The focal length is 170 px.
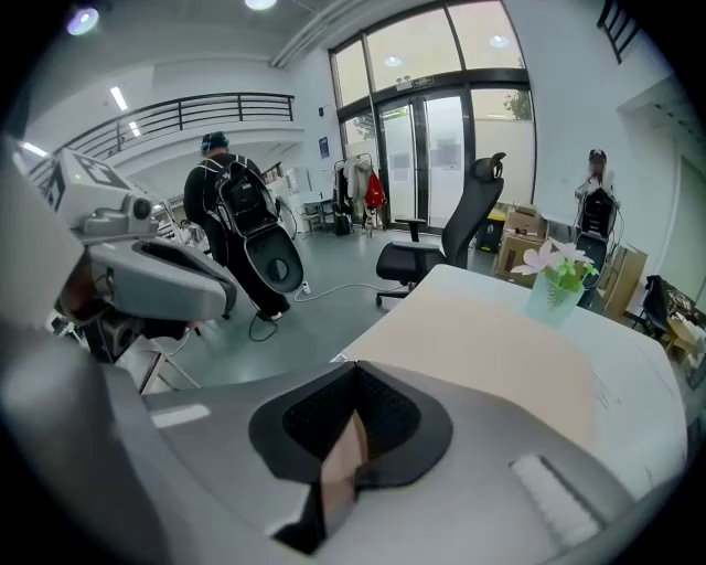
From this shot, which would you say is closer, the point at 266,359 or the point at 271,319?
the point at 266,359

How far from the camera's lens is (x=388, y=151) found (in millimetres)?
2417

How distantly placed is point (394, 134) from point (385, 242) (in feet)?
6.089

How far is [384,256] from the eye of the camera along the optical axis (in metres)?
1.113

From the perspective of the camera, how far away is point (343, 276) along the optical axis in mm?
1861

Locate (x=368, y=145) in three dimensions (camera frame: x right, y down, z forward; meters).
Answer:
(0.236, -2.435, 2.531)

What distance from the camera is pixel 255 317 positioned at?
1.438 m

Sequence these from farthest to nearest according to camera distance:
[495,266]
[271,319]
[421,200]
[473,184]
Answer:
[421,200]
[495,266]
[271,319]
[473,184]

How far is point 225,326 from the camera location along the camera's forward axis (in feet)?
4.500

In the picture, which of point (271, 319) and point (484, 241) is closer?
point (271, 319)

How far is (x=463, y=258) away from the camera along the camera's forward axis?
83.8cm

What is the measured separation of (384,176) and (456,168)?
1.224 metres

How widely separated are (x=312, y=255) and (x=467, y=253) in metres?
2.109

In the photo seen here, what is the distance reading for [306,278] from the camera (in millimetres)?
1925

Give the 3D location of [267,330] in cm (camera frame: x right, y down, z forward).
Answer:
(-75.3, 43.6, 128.6)

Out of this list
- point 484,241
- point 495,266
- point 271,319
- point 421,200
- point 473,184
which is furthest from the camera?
point 421,200

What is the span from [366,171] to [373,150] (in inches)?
22.02

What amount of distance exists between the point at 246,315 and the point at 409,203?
289.6 centimetres

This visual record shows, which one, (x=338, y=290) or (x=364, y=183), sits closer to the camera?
(x=338, y=290)

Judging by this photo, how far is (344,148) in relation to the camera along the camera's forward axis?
283.6cm

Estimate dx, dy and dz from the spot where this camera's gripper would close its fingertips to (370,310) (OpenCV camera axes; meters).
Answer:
(0.123, 0.205, 1.243)

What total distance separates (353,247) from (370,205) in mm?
784

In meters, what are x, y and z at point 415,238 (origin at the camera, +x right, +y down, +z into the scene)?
(0.465, -0.317, 1.243)

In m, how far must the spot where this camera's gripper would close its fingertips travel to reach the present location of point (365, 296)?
1.408

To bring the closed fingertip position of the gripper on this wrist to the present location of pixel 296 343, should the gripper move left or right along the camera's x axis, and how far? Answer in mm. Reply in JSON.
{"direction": "left", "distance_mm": 438}

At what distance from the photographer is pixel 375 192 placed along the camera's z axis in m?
2.475

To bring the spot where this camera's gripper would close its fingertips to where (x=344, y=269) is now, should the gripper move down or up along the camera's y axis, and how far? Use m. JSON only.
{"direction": "up", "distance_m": 0.167}
